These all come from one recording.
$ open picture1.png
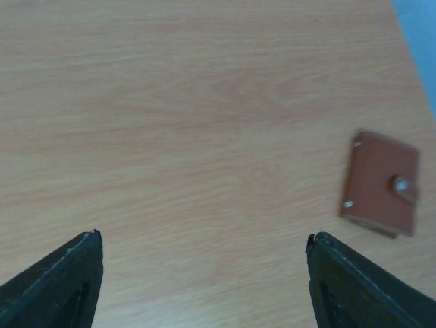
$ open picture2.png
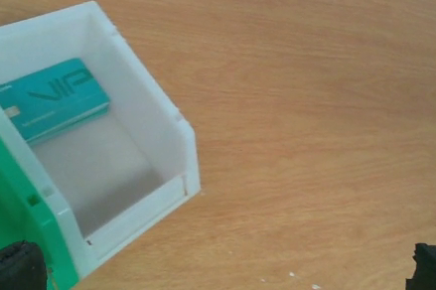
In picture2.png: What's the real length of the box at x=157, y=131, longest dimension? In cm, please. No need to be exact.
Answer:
Looks like 18 centimeters.
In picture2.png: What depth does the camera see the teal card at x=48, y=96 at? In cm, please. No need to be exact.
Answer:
It's about 33 centimeters away.
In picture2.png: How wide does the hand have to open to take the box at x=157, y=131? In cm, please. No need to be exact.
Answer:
It measures about 12 centimeters.
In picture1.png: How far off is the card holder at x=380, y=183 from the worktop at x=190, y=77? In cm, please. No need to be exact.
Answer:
25 centimeters
